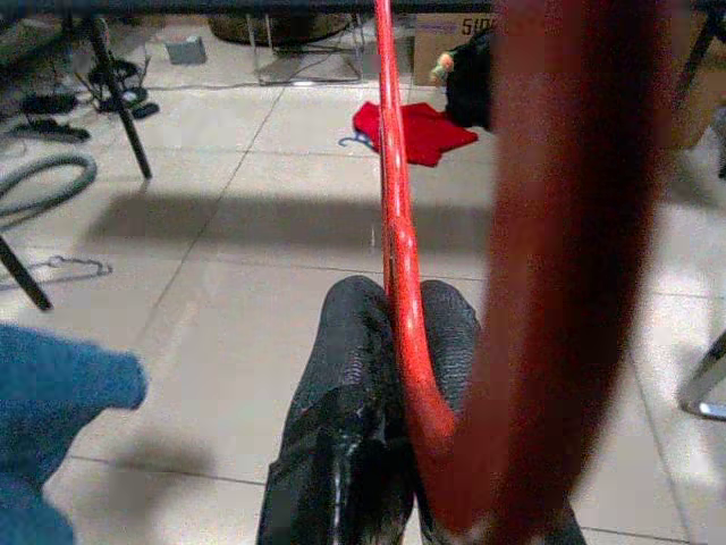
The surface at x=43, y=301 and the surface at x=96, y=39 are 67.1 centimeters apart.
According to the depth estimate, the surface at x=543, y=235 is 5.5 centimeters from the camera.
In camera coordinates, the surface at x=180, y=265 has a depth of 119.8 centimeters.
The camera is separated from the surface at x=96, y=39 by 116.9 centimeters.
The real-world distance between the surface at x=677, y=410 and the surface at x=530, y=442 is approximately 106.5 centimeters.
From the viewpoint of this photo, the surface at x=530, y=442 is 5.5 centimeters away.
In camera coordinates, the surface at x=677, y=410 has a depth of 90.1 centimeters.
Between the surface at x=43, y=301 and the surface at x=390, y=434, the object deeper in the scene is the surface at x=43, y=301.
